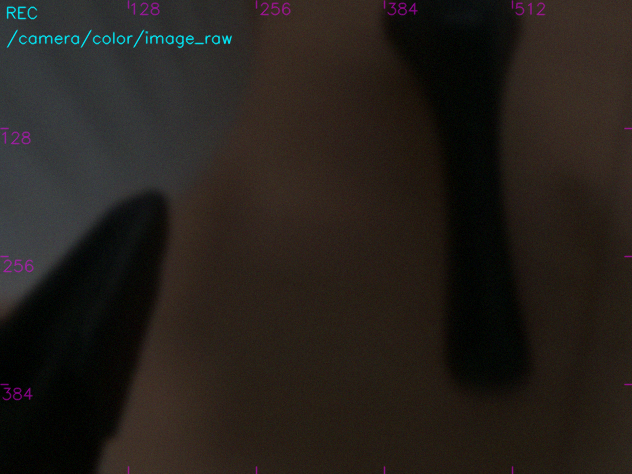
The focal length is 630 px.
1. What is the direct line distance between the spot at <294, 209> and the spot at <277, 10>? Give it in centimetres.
8.4 centimetres
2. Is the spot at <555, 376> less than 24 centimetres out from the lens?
Yep
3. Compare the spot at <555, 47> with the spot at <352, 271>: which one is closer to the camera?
The spot at <352, 271>
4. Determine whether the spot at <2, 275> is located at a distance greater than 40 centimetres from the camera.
Nope
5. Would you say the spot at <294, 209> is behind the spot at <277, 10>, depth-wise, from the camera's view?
Nope
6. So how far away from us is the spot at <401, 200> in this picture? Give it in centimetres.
18.5 centimetres
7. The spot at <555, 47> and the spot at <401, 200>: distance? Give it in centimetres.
8.2 centimetres
